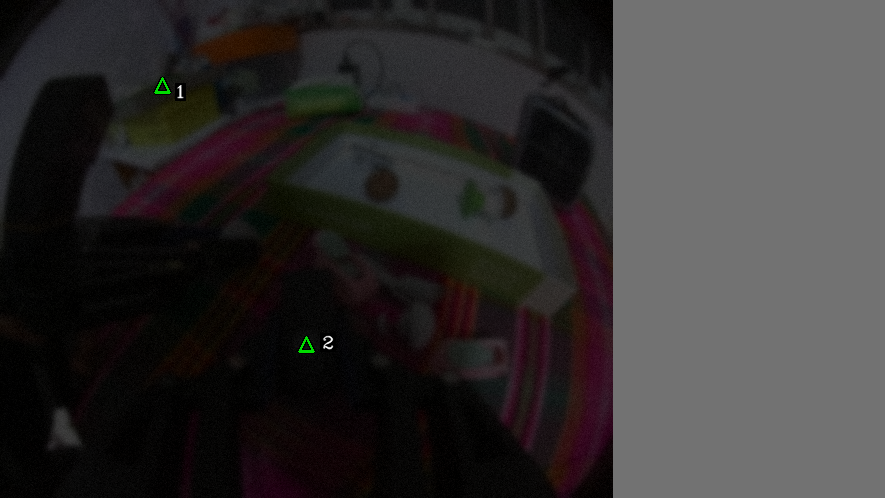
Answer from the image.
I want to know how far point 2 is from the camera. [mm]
99 mm.

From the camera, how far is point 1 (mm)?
291 mm.

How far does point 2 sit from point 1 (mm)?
485 mm.

